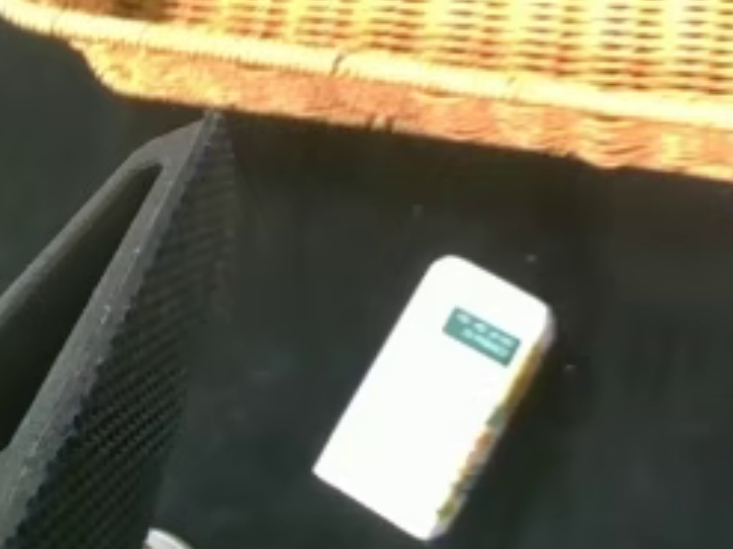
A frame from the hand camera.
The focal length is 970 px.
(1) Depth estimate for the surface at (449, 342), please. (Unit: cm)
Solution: I'd say 30.1cm.
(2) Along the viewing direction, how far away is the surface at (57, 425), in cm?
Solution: I'd estimate 8.7cm.
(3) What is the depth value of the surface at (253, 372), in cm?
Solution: Around 36.2cm.
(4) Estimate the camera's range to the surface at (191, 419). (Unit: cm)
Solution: The camera is 36.6cm from the surface at (191, 419).
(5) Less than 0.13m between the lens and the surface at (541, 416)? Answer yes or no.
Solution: No
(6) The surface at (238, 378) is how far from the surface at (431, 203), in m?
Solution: Best guess: 0.094m.
